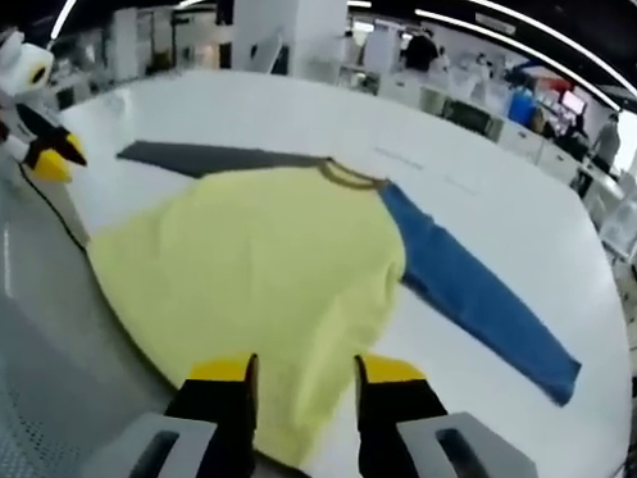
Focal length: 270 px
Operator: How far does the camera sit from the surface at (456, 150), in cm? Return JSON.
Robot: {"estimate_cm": 70.8}
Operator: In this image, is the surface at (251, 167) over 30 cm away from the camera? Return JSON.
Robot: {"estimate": true}
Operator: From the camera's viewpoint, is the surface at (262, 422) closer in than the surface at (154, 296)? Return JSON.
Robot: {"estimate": true}
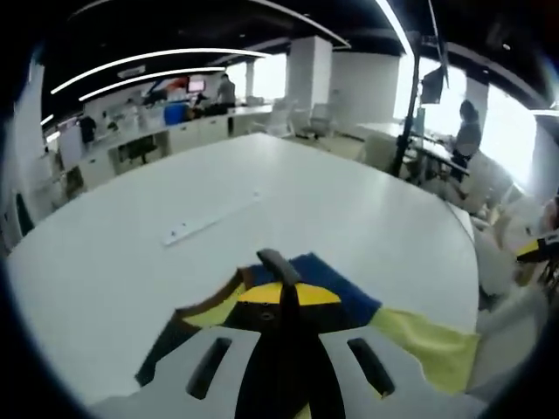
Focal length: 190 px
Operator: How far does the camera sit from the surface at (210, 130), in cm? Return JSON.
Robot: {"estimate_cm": 202.3}
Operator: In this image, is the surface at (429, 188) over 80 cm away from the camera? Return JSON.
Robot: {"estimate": true}
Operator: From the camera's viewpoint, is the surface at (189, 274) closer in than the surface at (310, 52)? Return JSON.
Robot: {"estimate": true}
